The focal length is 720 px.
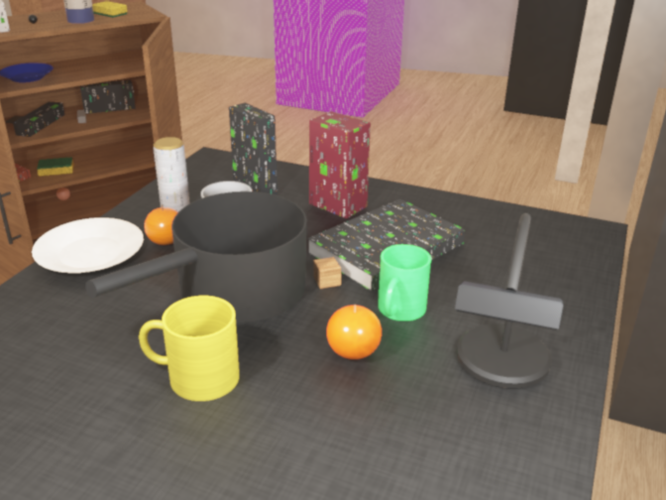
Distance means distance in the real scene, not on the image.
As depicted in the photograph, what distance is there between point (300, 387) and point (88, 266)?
0.451 m

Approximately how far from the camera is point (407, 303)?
103.8cm

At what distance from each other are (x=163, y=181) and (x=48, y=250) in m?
0.232

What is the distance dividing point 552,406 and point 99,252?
75.2 centimetres

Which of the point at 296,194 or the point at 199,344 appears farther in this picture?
the point at 296,194

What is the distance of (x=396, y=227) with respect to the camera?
48.65 inches

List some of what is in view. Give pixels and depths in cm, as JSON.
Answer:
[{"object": "pot", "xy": [231, 233], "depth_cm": 118.4}, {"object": "box", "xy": [254, 148], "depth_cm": 132.5}, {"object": "plate", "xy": [87, 245], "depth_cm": 121.8}]

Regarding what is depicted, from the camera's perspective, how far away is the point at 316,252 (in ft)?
3.931

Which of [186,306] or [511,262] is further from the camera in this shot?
[186,306]

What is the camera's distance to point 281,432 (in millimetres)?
859

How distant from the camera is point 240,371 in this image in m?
0.952

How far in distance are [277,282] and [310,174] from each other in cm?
35.8

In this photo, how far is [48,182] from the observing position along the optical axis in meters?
2.198

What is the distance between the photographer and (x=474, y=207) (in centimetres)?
136.4

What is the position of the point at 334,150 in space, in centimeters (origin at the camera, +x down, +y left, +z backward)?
(-17.6, -0.3, -127.2)

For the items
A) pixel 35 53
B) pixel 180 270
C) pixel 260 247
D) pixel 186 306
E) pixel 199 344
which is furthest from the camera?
pixel 35 53

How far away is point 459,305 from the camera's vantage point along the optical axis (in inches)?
25.58

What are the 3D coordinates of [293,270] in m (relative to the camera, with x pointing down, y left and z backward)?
(0.030, 0.057, -1.050)
